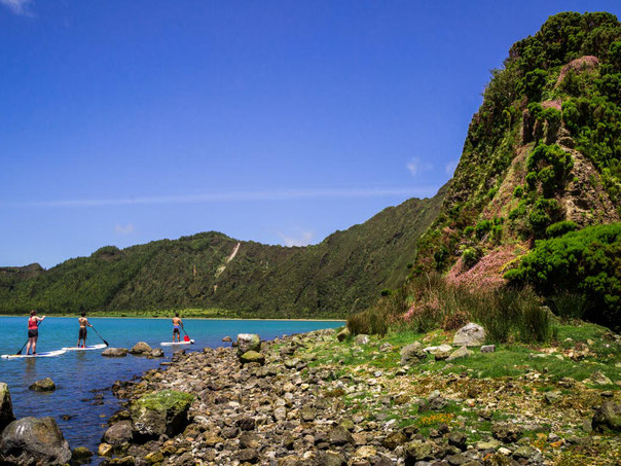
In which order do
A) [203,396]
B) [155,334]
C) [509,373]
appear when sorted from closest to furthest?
[509,373], [203,396], [155,334]

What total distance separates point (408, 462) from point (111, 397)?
13.9 meters

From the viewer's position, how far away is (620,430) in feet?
21.4

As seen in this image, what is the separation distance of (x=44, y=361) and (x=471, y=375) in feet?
89.2

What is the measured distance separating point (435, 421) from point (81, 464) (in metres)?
8.09

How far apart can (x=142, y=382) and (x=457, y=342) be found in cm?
1468

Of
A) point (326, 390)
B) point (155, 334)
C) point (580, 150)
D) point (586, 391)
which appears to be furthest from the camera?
point (155, 334)

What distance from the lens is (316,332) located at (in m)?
33.9

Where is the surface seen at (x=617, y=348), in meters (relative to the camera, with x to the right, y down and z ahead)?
(7.85, 2.95, 10.79)

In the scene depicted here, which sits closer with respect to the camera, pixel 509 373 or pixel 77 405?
pixel 509 373

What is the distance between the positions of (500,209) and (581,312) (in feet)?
30.7

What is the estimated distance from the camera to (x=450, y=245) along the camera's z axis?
83.7 ft

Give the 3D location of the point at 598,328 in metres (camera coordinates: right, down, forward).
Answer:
(8.53, 2.83, 12.46)

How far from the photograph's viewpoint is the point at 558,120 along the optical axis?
19.7m

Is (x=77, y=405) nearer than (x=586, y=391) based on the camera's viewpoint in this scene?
No

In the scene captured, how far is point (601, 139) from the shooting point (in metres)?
19.5

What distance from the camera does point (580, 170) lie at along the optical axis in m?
17.8

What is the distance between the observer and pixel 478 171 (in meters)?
30.4

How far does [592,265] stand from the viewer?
13.3 meters

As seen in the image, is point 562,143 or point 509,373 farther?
point 562,143

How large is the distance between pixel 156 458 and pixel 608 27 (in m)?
30.1

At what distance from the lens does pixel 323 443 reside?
839 centimetres

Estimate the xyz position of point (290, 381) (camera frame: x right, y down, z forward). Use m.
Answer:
(-0.73, 5.34, 14.79)
